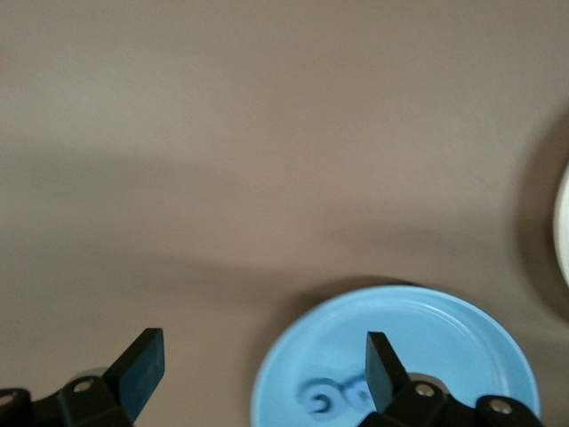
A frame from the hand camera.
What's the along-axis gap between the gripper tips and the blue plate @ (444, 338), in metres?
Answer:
0.083
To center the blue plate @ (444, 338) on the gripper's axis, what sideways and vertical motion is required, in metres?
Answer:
right: 0.125; down: 0.034
